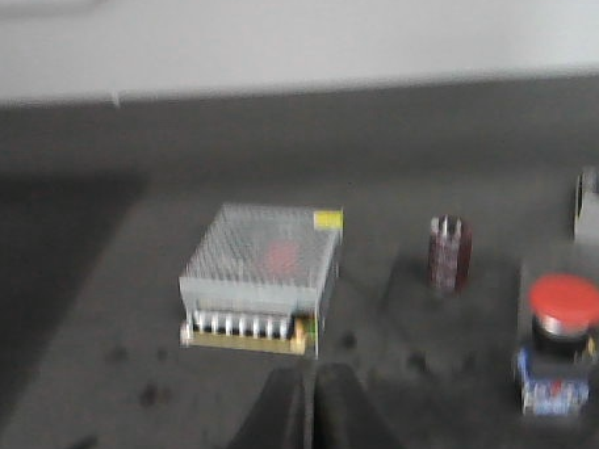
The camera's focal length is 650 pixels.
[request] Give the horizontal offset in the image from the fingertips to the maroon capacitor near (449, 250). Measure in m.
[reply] Right: 0.104 m.
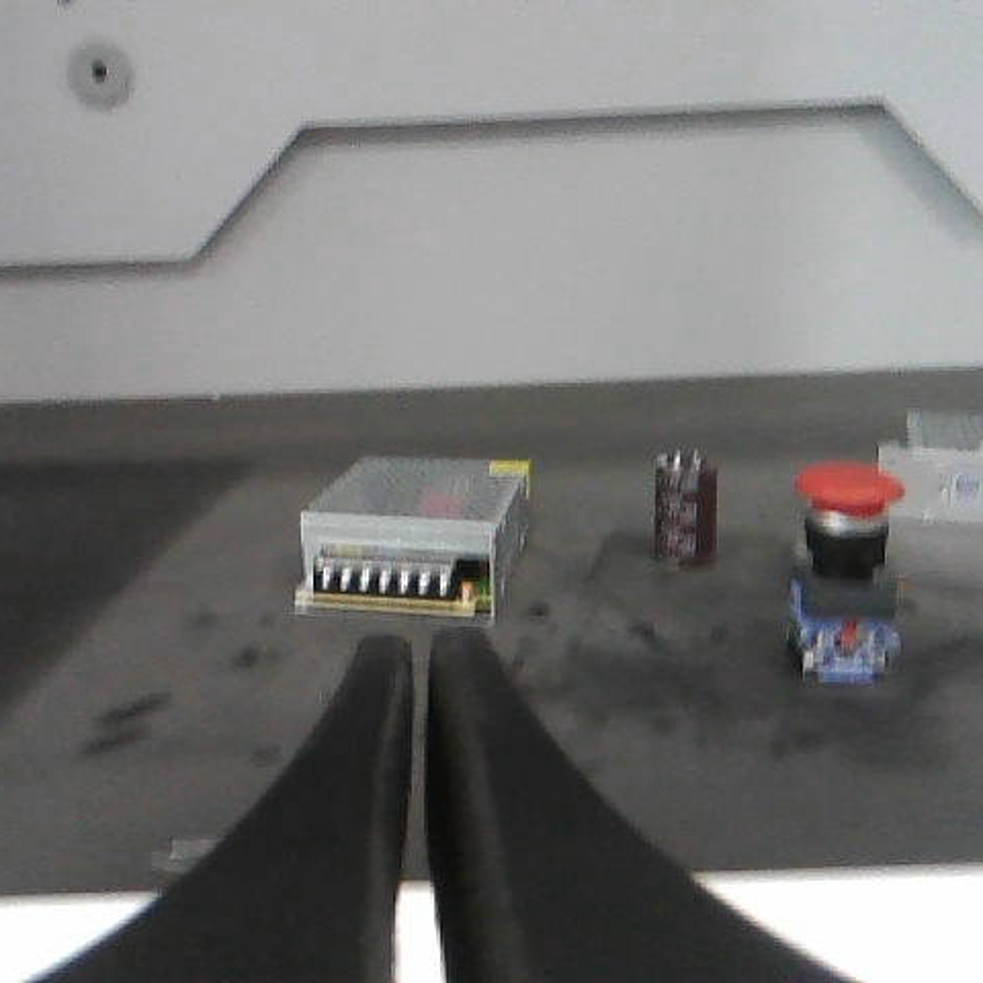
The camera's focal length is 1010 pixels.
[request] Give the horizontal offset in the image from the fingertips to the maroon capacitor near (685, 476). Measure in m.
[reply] Right: 0.136 m.
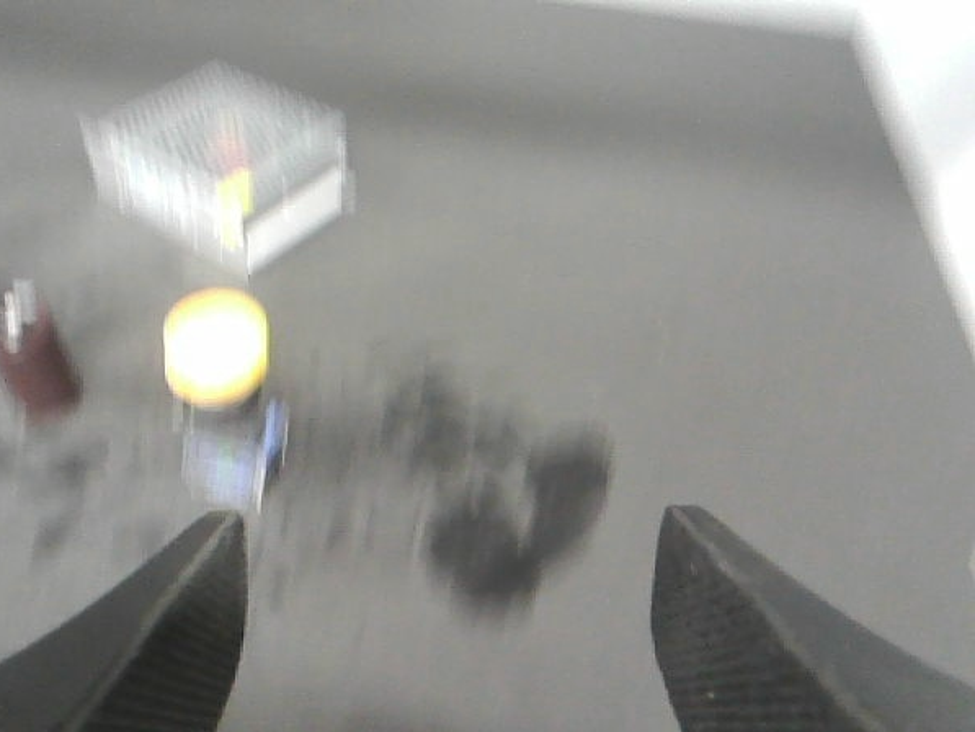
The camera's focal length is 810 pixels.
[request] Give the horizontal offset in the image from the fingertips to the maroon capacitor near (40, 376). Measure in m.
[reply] Left: 0.177 m.
